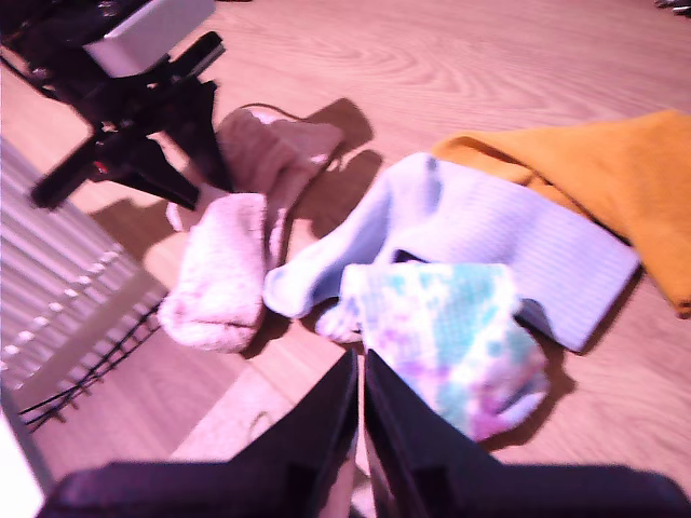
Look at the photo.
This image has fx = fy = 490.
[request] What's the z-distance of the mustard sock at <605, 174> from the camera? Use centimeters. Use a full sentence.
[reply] Measured from the camera, the mustard sock at <605, 174> is 27.0 cm away.
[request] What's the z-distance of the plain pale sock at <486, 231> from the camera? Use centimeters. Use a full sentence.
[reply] Measured from the camera, the plain pale sock at <486, 231> is 27.8 cm away.
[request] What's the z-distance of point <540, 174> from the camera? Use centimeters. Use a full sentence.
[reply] Measured from the camera, point <540, 174> is 28.7 cm away.
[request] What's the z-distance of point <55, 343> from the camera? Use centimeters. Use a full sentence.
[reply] Measured from the camera, point <55, 343> is 121.1 cm away.
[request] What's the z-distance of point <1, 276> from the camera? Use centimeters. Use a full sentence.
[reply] Measured from the camera, point <1, 276> is 104.5 cm away.
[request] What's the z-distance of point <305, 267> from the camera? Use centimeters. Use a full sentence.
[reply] Measured from the camera, point <305, 267> is 30.2 cm away.
